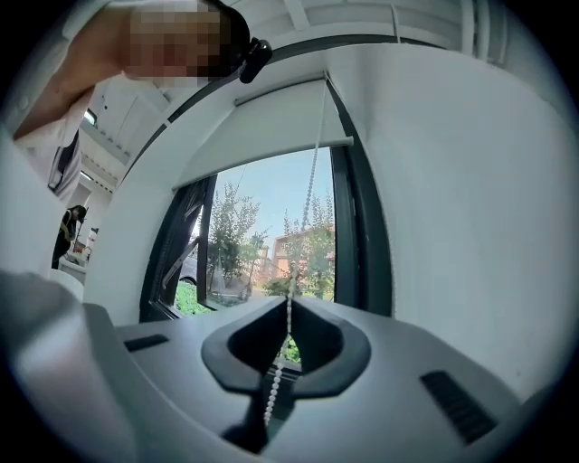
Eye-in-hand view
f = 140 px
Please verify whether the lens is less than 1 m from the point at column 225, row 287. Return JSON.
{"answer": true}

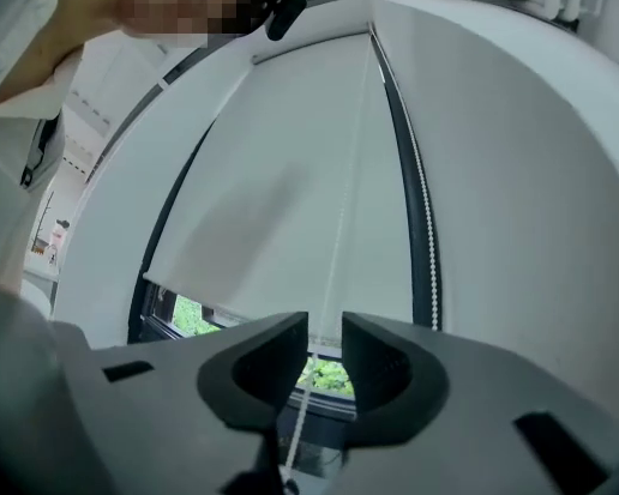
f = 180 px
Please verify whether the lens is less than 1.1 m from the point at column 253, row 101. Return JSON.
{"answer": true}

